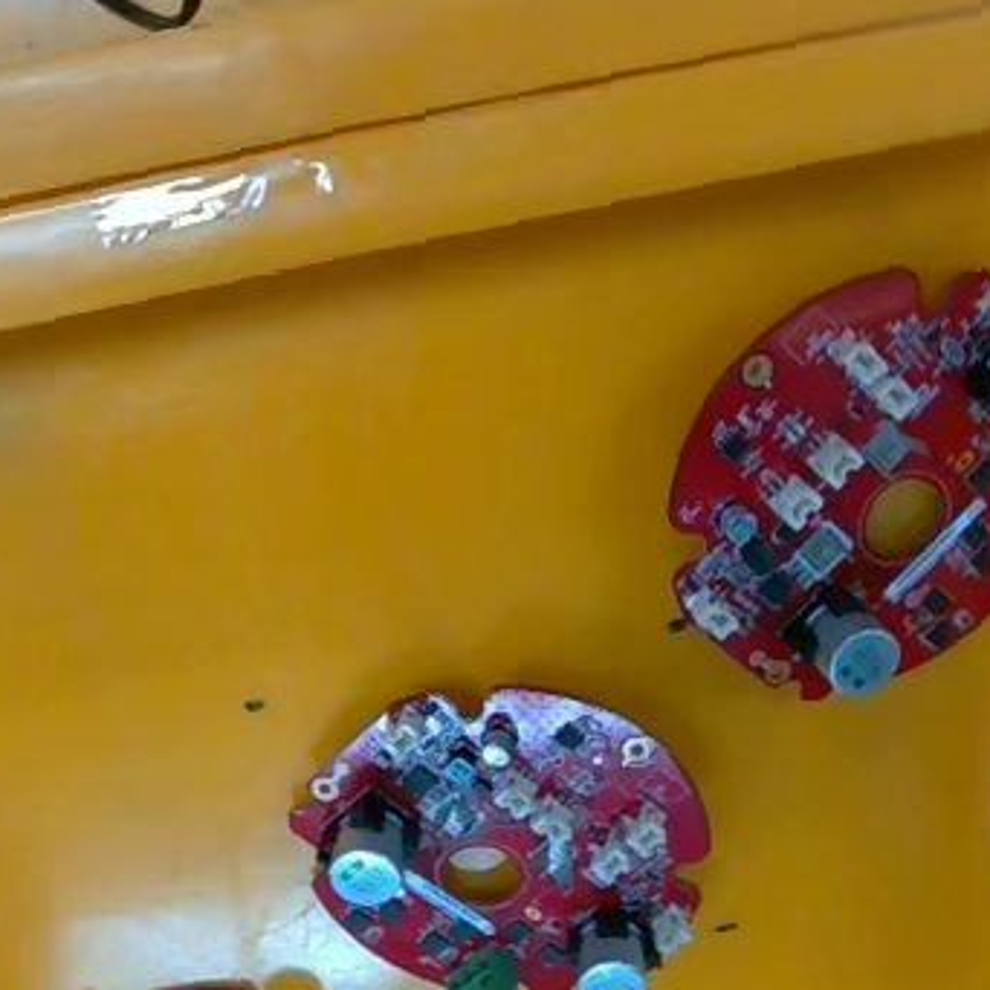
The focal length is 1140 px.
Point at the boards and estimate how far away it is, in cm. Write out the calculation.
Pixel: (510, 832)
Edge pixels: (372, 727), (657, 969)
Size in pixels = sqrt((657 - 372)**2 + (969 - 727)**2) = 374 px
Physical size ~ 8.8 cm
Distance = focal length * physical size / size in pixels = 1140 * 8.8 / 374 = 26.8 cm
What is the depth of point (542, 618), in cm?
24.7
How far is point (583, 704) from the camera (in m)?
0.240
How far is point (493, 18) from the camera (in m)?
0.143
